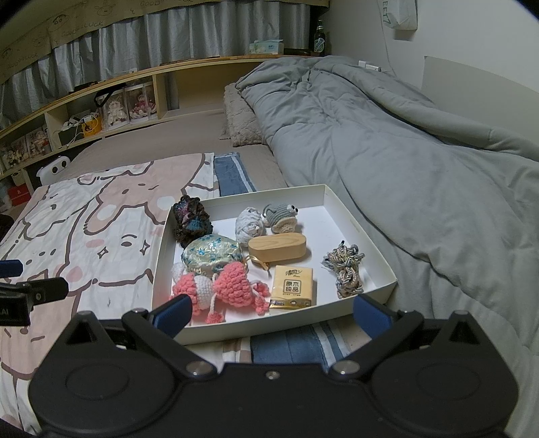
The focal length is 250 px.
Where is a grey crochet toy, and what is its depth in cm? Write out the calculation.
Position in the image: (279, 216)
Edge pixels: (263, 218), (296, 218)
Size in pixels = 296 − 263 = 33 px
Physical size ≈ 5.9 cm
Distance = focal length × physical size ÷ size in pixels = 250 × 5.9 ÷ 33 = 44.7 cm
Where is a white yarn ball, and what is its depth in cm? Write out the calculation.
Position in the image: (249, 225)
Edge pixels: (235, 233), (261, 216)
Size in pixels = √((261 − 235)² + (233 − 216)²) = 31 px
Physical size ≈ 5.4 cm
Distance = focal length × physical size ÷ size in pixels = 250 × 5.4 ÷ 31 = 43.5 cm
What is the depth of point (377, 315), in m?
0.10
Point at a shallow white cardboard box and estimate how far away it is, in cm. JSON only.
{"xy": [324, 219], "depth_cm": 48.5}
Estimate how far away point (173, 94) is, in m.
1.26
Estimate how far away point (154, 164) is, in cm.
70.4
